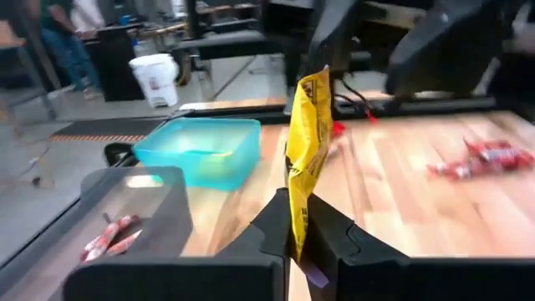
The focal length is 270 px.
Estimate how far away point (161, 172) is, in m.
0.342
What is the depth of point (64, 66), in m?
3.843
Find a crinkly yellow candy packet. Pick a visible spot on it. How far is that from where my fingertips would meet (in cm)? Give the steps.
Where the fingertips would meet: pixel (295, 200), depth ≈ 11.0 cm
Crinkly yellow candy packet: pixel (305, 143), depth ≈ 7.6 cm
Ahead = object depth - fingertip depth = 7.6 - 11.0 = -3.4 cm
Right of the fingertips ≈ 0.0 cm
Down from the fingertips ≈ -2.2 cm
Total distance = √(ahead² + right² + down²) = √((-3.4)² + 0.0² + (-2.2)²) = 4.0 cm
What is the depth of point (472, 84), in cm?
13.3
